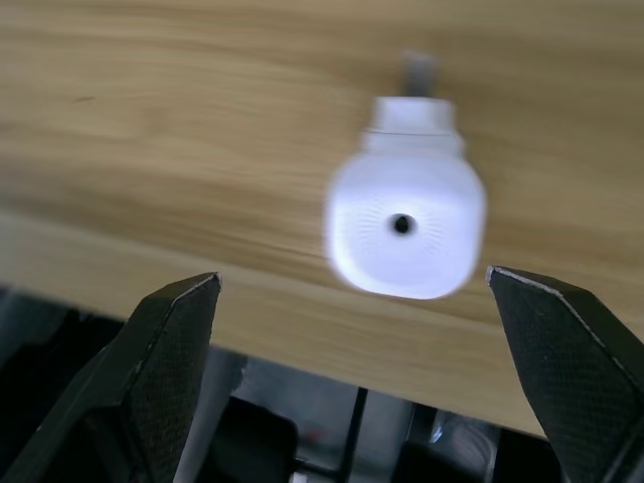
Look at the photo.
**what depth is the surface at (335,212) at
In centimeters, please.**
13.0

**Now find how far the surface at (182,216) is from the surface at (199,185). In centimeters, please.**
2.2

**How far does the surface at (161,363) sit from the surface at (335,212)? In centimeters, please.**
7.6

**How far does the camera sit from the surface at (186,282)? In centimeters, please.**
9.5

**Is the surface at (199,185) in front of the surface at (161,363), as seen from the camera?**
Nope

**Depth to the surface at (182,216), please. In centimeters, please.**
20.6

